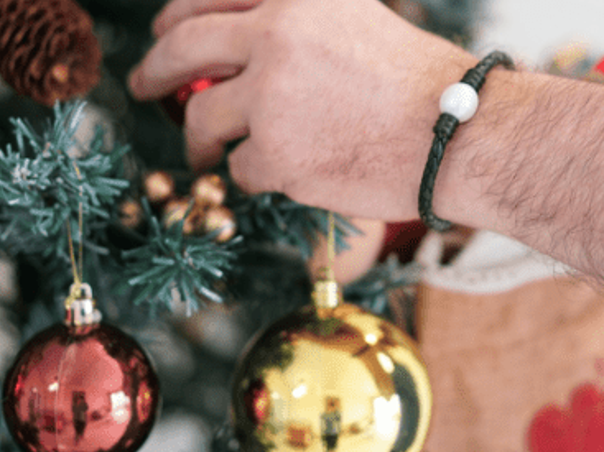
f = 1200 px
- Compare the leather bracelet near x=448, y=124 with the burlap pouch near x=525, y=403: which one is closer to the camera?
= leather bracelet
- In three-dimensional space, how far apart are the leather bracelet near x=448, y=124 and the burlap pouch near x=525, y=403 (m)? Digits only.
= 0.179
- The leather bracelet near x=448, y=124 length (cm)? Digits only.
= 6.8
